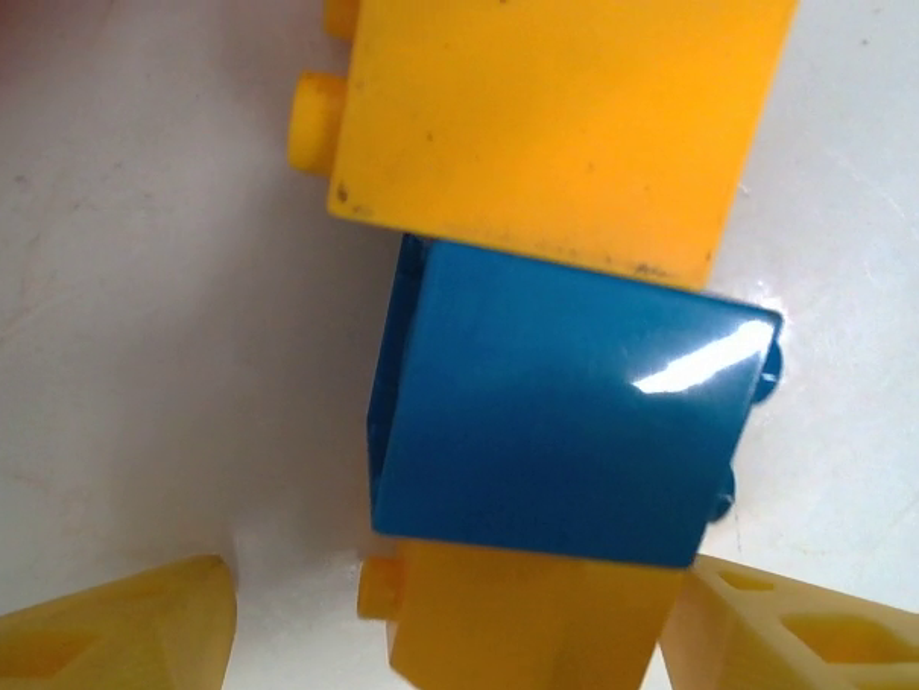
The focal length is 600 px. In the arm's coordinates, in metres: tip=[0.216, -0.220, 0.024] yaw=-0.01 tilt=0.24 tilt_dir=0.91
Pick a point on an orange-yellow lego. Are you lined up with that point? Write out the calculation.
Orange-yellow lego: at (515, 639)
Going straight down, the gripper lands at: (443, 586)
Offset right in the picture ≈ 0.006 m
Offset up in the picture ≈ 0.006 m, after correcting for the viewing angle (in raw pixels, the point is below the landing spot)
Picture right, in the arm's axes = (cos(yaw), sin(yaw)) = (cos(-0.01), sin(-0.01)) = (1.000, -0.010)
Picture up, in the arm's axes = (-sin(yaw), cos(yaw)) = (0.010, 1.000)
Move = offset right · picture right + offset up · picture up = 0.006 · (1.000, -0.010) + 0.006 · (0.010, 1.000) = (0.006, 0.006) m
Goal = tip + move = (0.216, -0.220) + (0.006, 0.006) = (0.222, -0.214) m
Length of the move = √(0.006² + 0.006²) = 0.008 m
Lined up (within 0.02 m)? 0.008 < 0.02, so yes
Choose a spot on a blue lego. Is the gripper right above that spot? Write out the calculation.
Blue lego: at (559, 409)
Going straight down, the gripper lands at: (443, 586)
Offset right in the picture ≈ 0.009 m
Offset up in the picture ≈ 0.037 m
Picture right, in the arm's axes = (cos(yaw), sin(yaw)) = (cos(-0.01), sin(-0.01)) = (1.000, -0.010)
Picture up, in the arm's axes = (-sin(yaw), cos(yaw)) = (0.010, 1.000)
Move = offset right · picture right + offset up · picture up = 0.009 · (1.000, -0.010) + 0.037 · (0.010, 1.000) = (0.009, 0.037) m
Goal = tip + move = (0.216, -0.220) + (0.009, 0.037) = (0.225, -0.183) m
Length of the move = √(0.009² + 0.037²) = 0.038 m
Lined up (within 0.02 m)? 0.038 ≥ 0.02, so no
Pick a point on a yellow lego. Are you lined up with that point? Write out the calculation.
Yellow lego: at (576, 132)
Going straight down, the gripper lands at: (443, 586)
Offset right in the picture ≈ 0.009 m
Offset up in the picture ≈ 0.063 m
Picture right, in the arm's axes = (cos(yaw), sin(yaw)) = (cos(-0.01), sin(-0.01)) = (1.000, -0.010)
Picture up, in the arm's axes = (-sin(yaw), cos(yaw)) = (0.010, 1.000)
Move = offset right · picture right + offset up · picture up = 0.009 · (1.000, -0.010) + 0.063 · (0.010, 1.000) = (0.010, 0.063) m
Goal = tip + move = (0.216, -0.220) + (0.010, 0.063) = (0.226, -0.157) m
Length of the move = √(0.010² + 0.063²) = 0.064 m
Lined up (within 0.02 m)? 0.064 ≥ 0.02, so no
